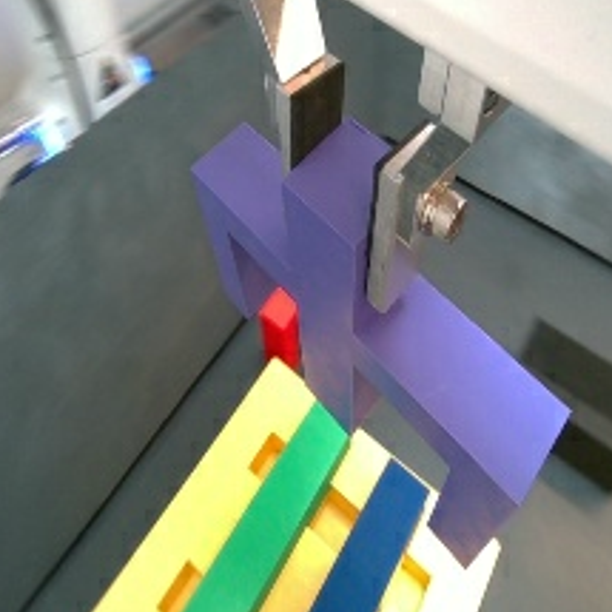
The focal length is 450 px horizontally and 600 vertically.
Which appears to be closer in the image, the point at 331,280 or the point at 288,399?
the point at 331,280

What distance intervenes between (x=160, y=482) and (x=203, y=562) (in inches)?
4.28

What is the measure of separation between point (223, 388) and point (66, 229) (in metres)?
0.186

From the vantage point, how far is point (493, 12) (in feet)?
0.218

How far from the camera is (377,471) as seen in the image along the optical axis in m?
0.371

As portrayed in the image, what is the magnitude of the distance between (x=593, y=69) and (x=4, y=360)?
43.1 centimetres

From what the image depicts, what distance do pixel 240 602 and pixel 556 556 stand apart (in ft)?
0.928

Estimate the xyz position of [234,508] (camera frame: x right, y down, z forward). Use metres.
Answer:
(-0.058, 0.123, 0.359)

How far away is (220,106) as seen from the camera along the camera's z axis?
50.9 centimetres

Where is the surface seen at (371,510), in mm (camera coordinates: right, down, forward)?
(49, 115, 328)

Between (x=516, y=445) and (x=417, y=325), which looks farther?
(x=417, y=325)

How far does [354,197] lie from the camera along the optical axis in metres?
0.143

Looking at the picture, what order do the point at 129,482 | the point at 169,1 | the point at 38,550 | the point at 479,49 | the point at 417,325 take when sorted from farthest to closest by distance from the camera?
the point at 169,1
the point at 129,482
the point at 38,550
the point at 417,325
the point at 479,49

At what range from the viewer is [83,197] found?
1.374ft

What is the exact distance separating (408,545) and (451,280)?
284 mm

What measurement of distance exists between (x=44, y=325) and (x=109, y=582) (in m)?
0.177

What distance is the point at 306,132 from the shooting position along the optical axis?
14.8 cm

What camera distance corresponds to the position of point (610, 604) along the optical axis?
0.363m

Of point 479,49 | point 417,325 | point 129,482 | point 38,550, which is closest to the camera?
point 479,49

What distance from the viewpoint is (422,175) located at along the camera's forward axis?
11.4 centimetres

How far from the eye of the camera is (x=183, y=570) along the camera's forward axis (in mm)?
341

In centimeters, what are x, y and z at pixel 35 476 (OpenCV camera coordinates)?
(-23.2, 11.0, 38.1)

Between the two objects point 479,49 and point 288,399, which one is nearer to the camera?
point 479,49
